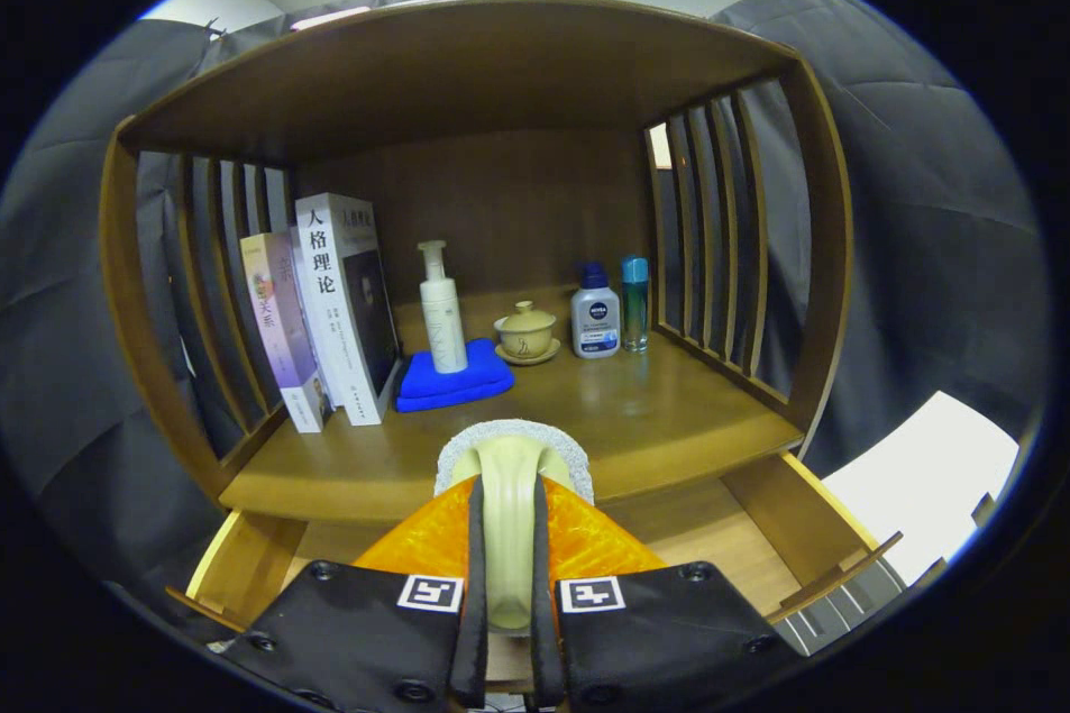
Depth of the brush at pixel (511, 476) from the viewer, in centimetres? 13 centimetres or so.
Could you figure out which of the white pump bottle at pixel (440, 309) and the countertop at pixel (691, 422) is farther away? The white pump bottle is deeper.
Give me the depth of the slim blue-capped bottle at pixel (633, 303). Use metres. It's 0.47 metres away.
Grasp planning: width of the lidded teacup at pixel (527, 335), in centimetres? About 8 centimetres.
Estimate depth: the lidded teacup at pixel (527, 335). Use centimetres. That's 46 centimetres.
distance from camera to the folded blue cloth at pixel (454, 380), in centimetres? I'd estimate 40 centimetres.
